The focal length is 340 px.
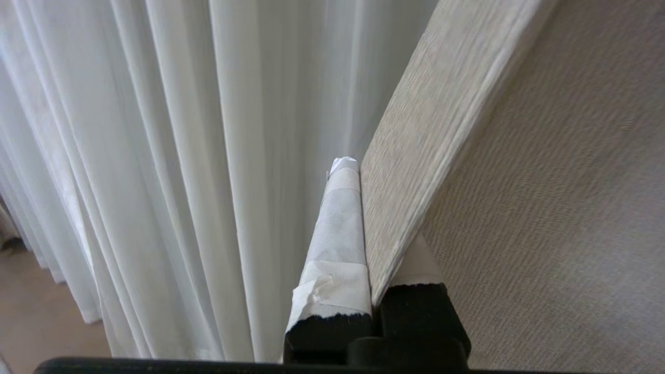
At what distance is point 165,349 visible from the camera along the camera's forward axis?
120.6 cm

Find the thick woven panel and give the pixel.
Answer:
(447,130)

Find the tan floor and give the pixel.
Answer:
[37, 311]
